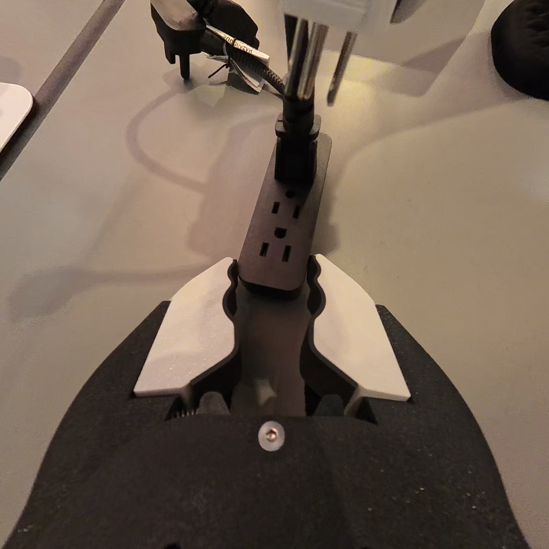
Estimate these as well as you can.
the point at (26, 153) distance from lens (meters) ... 0.191
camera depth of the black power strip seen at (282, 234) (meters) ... 0.137
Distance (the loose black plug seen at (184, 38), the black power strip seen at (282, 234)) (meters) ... 0.178
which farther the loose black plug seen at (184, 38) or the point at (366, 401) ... loose black plug seen at (184, 38)
